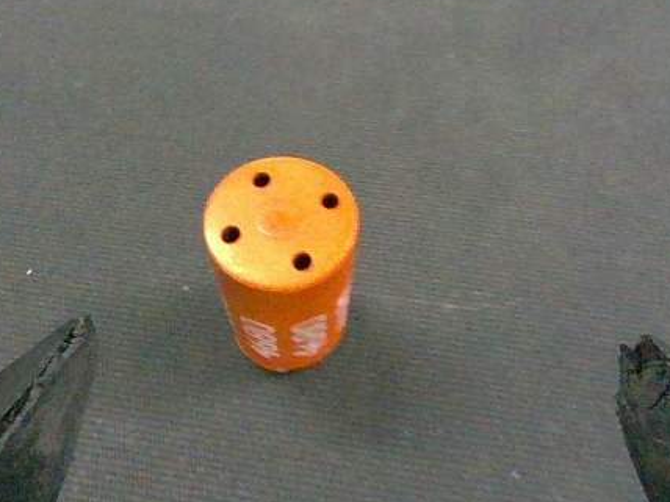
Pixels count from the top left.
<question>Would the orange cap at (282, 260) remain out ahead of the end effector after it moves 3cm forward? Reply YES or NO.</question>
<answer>YES</answer>
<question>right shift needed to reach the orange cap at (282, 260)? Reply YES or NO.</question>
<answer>NO</answer>
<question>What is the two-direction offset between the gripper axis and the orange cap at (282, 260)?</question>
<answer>1.4cm left and 3.8cm down</answer>
